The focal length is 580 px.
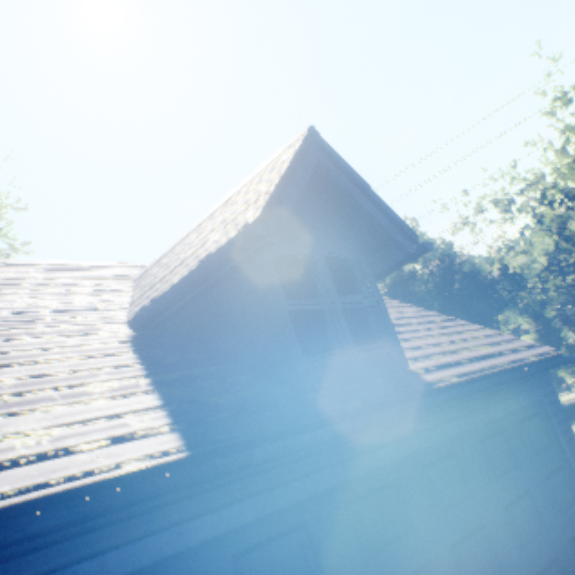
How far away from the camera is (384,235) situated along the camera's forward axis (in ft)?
25.9

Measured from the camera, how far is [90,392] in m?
5.17

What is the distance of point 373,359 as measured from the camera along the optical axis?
7216mm

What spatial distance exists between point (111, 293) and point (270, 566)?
542 centimetres

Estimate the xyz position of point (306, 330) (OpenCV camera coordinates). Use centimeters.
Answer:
(24, 52, 682)

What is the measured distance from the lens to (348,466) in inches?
227

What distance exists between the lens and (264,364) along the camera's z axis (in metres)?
6.56

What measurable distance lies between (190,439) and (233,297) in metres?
2.58

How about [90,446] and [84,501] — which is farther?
[90,446]

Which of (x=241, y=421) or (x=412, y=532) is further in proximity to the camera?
(x=412, y=532)

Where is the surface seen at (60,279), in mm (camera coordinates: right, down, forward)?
(-3542, -101, 9378)

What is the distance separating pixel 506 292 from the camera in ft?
219

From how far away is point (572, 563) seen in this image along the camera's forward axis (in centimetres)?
800

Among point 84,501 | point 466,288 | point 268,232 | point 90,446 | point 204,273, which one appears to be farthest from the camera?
point 466,288

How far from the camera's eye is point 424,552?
603cm

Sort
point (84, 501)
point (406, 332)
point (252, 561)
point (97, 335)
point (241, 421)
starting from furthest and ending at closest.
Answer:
point (406, 332), point (97, 335), point (241, 421), point (252, 561), point (84, 501)

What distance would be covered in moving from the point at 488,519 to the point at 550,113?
34057 mm

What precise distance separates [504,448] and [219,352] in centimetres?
438

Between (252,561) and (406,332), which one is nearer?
(252,561)

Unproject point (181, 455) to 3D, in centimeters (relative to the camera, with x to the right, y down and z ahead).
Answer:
(-77, 125, 428)

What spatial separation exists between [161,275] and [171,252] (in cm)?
102

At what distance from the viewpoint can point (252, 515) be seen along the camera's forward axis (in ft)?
15.6

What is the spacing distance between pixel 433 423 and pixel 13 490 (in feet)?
16.5
